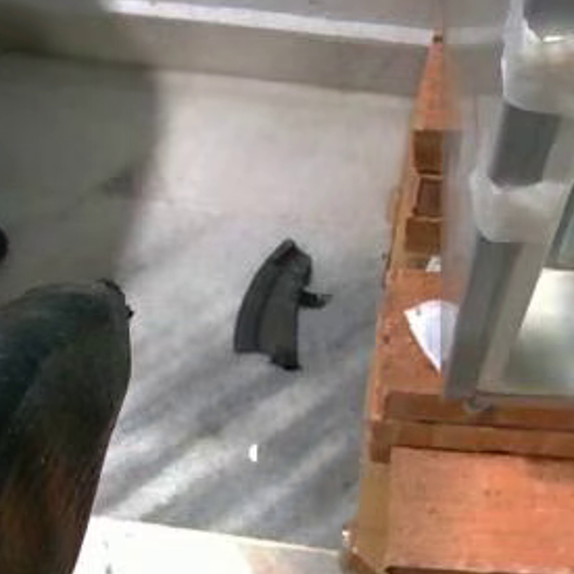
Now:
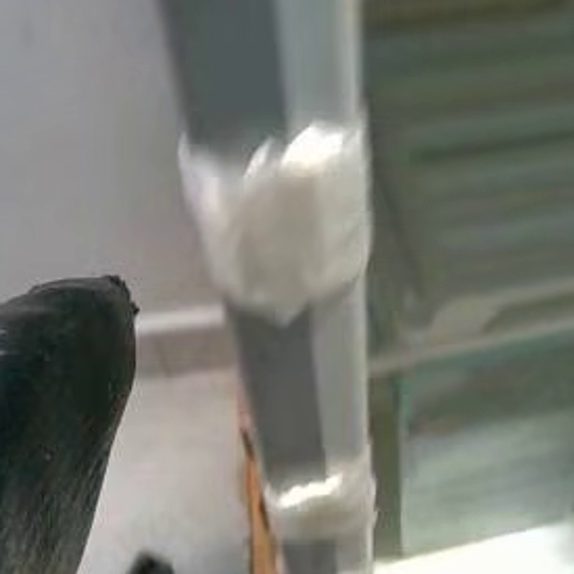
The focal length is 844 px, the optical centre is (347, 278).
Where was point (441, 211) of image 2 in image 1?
out of view
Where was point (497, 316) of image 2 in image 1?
out of view
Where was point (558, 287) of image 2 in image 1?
out of view
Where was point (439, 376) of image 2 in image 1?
out of view
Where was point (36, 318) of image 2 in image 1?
on the gripper
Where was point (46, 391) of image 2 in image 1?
on the gripper
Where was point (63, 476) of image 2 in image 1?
on the gripper
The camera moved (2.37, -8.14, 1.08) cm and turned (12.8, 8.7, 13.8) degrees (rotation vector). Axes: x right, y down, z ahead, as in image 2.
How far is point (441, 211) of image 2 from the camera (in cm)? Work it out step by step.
Match in image 1: out of view, so can't triangulate
Depth ≈ 37.1 cm
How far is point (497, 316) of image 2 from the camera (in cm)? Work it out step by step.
Match in image 1: out of view, so can't triangulate
Depth ≈ 34.5 cm
